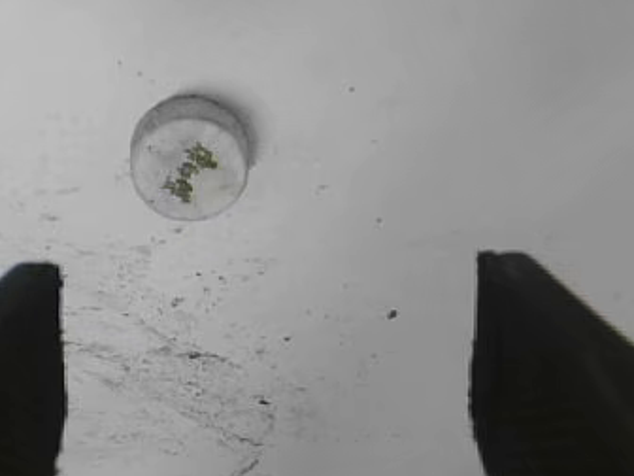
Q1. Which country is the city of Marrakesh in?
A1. Morocco

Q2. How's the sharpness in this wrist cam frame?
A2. Soft and low-res

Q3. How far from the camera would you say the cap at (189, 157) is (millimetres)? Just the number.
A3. 219

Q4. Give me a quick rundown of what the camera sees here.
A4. A small round whitish piece with a greenish mark on its top sits on a pale, scuffed surface. Dark specks and smudges are scattered around, mostly toward the lower left. Two dark gripper fingers come in from the left and right edges.

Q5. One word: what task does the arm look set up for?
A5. Grasping

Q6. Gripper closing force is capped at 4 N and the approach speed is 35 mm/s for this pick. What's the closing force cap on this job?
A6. 4 N

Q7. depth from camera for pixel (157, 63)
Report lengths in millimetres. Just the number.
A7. 218

